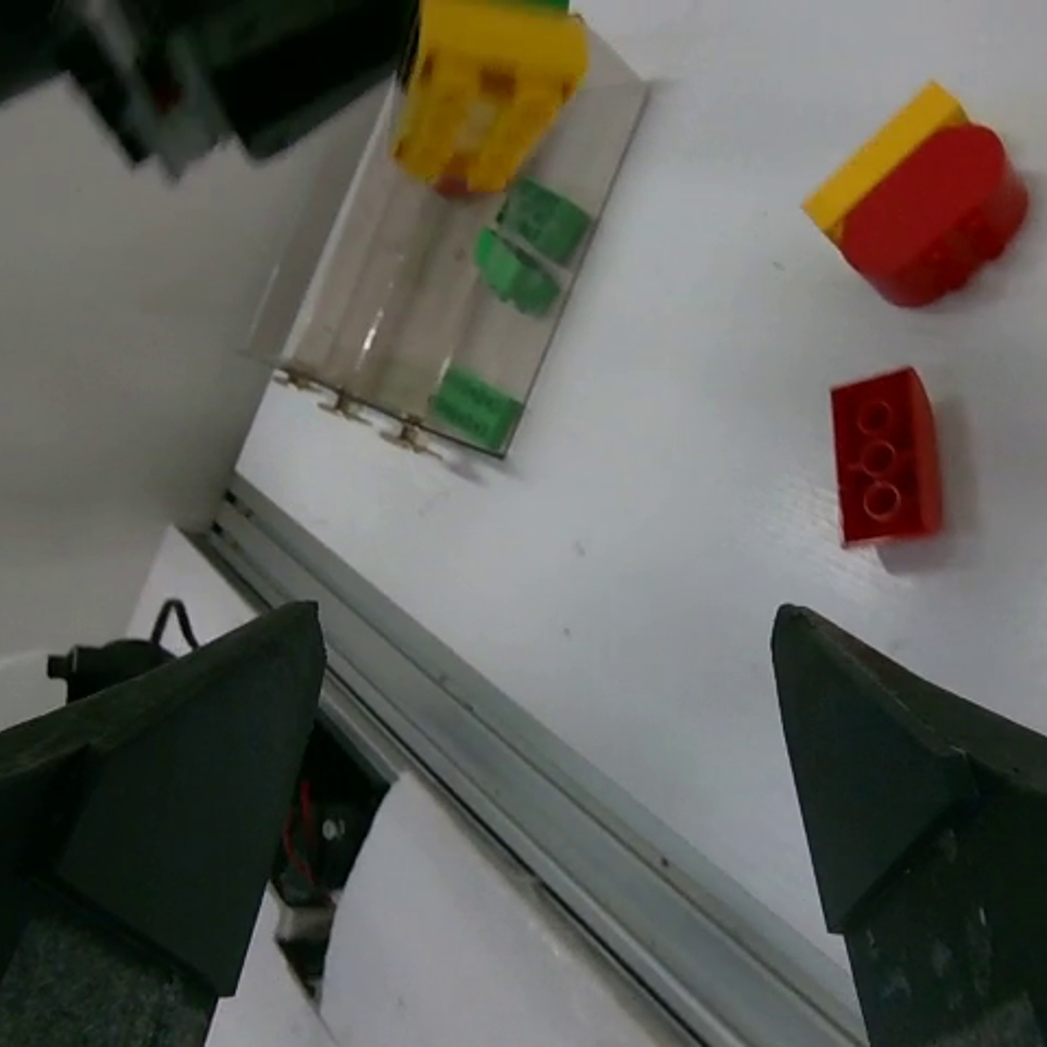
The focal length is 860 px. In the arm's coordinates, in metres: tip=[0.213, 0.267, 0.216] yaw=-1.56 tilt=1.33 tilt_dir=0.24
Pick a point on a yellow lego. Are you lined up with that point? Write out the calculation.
Yellow lego: at (498, 66)
Spot straight below the gripper: (967, 733)
Error right in the image ≈ 0.004 m
Error up in the image ≈ 0.113 m
Image right, in the arm's axes = (cos(yaw), sin(yaw)) = (cos(-1.56), sin(-1.56)) = (0.011, -1.000)
Image up, in the arm's axes = (-sin(yaw), cos(yaw)) = (1.000, 0.011)
Move = error right × image right + error up × image up = 0.004 × (0.011, -1.000) + 0.113 × (1.000, 0.011) = (0.113, -0.003) m
Goal = tip + move = (0.213, 0.267) + (0.113, -0.003) = (0.326, 0.264) m
Distance to move = √(0.113² + (-0.003)²) = 0.113 m
Lined up (within 0.02 m)? 0.113 ≥ 0.02, so no
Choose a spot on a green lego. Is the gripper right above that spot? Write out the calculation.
Green lego: at (546, 219)
Spot straight below the gripper: (967, 733)
Error right in the image ≈ -0.156 m
Error up in the image ≈ 0.272 m
Image right, in the arm's axes = (cos(yaw), sin(yaw)) = (cos(-1.56), sin(-1.56)) = (0.011, -1.000)
Image up, in the arm's axes = (-sin(yaw), cos(yaw)) = (1.000, 0.011)
Move = error right × image right + error up × image up = -0.156 × (0.011, -1.000) + 0.272 × (1.000, 0.011) = (0.270, 0.159) m
Goal = tip + move = (0.213, 0.267) + (0.270, 0.159) = (0.483, 0.426) m
Distance to move = √(0.270² + 0.159²) = 0.313 m
Lined up (within 0.02 m)? 0.313 ≥ 0.02, so no
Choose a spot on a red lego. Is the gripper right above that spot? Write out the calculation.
Red lego: at (886, 430)
Spot straight below the gripper: (967, 733)
Error right in the image ≈ -0.002 m
Error up in the image ≈ 0.104 m
Image right, in the arm's axes = (cos(yaw), sin(yaw)) = (cos(-1.56), sin(-1.56)) = (0.011, -1.000)
Image up, in the arm's axes = (-sin(yaw), cos(yaw)) = (1.000, 0.011)
Move = error right × image right + error up × image up = -0.002 × (0.011, -1.000) + 0.104 × (1.000, 0.011) = (0.104, 0.003) m
Goal = tip + move = (0.213, 0.267) + (0.104, 0.003) = (0.317, 0.270) m
Distance to move = √(0.104² + 0.003²) = 0.104 m
Lined up (within 0.02 m)? 0.104 ≥ 0.02, so no
